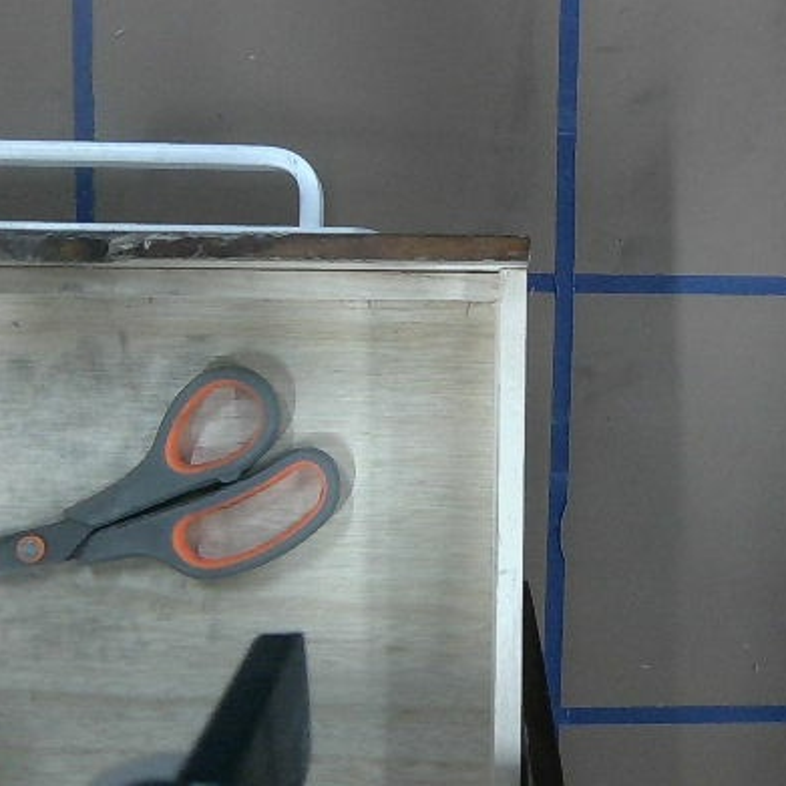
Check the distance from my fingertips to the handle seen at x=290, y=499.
24.0 centimetres from the fingertips.
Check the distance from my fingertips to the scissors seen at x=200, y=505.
24.6 centimetres from the fingertips.
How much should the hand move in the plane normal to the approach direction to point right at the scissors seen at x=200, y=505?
You'd move 13.7 centimetres left and 4.1 centimetres down.
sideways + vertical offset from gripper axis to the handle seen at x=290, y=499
Go 10.4 centimetres left and 4.2 centimetres down.
